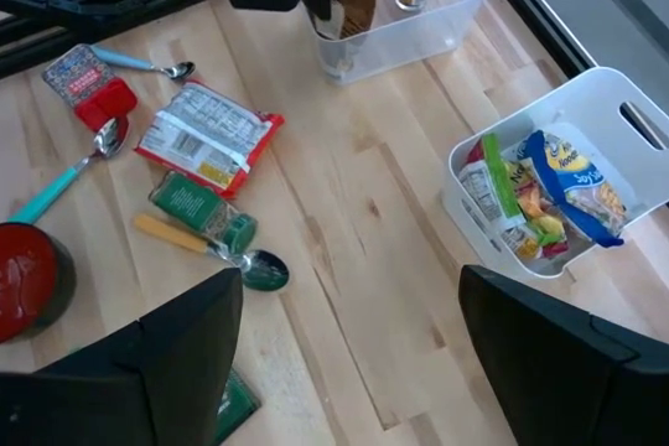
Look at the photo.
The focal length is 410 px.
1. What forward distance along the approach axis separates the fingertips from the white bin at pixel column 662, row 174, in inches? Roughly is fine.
To be level with the white bin at pixel column 662, row 174, the gripper must still advance 11 in.
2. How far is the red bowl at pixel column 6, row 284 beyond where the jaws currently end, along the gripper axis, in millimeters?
The approach depth from the fingertips to the red bowl at pixel column 6, row 284 is about 250 mm.
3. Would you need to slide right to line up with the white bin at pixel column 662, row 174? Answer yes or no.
yes
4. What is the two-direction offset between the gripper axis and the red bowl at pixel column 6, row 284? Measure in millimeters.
To line the gripper up with the red bowl at pixel column 6, row 284 in its own frame, it should move 321 mm left and 142 mm down.
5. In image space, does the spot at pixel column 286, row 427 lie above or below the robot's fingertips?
The spot at pixel column 286, row 427 appears below the robot's fingertips in the photo.
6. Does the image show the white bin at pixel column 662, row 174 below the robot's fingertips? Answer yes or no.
No.
